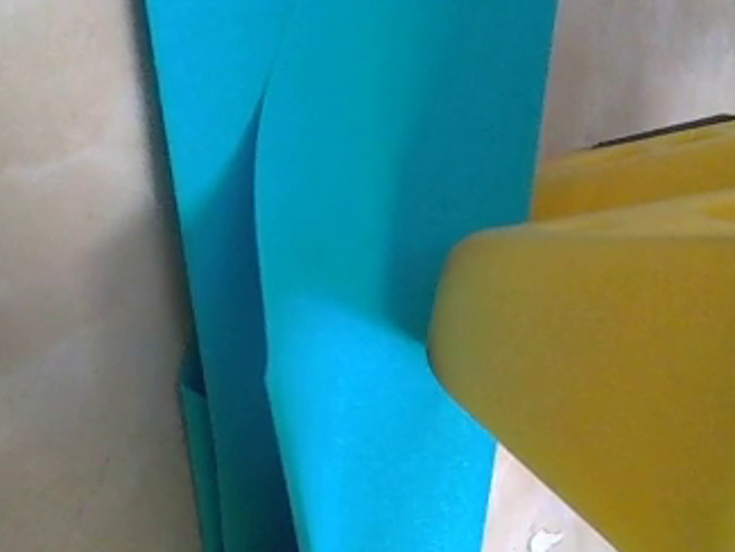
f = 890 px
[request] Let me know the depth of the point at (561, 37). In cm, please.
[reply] That's 14.5 centimetres.
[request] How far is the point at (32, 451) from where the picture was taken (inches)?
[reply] I'd estimate 2.7 inches.
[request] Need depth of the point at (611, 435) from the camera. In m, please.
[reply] It's 0.076 metres away.
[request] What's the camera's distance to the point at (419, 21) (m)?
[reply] Roughly 0.093 metres from the viewpoint.
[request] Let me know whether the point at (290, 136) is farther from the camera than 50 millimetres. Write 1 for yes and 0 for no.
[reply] 1
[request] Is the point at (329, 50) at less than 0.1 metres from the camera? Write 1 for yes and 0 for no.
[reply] 1
